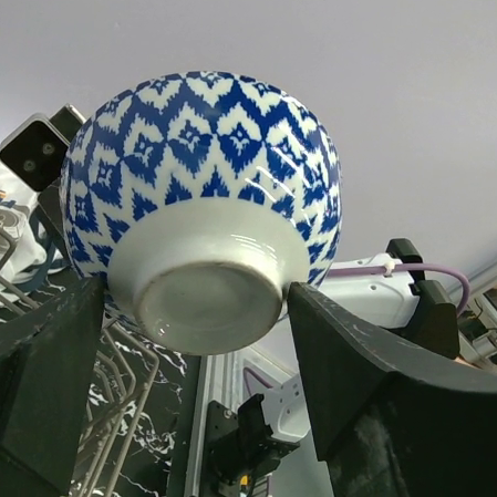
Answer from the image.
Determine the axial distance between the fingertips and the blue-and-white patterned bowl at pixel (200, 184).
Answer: 1.5 centimeters
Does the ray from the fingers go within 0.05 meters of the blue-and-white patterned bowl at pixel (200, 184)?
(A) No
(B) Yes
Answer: B
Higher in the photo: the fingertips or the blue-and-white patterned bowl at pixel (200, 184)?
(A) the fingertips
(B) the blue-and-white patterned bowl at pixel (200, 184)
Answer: B
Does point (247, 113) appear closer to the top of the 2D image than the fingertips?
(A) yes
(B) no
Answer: A
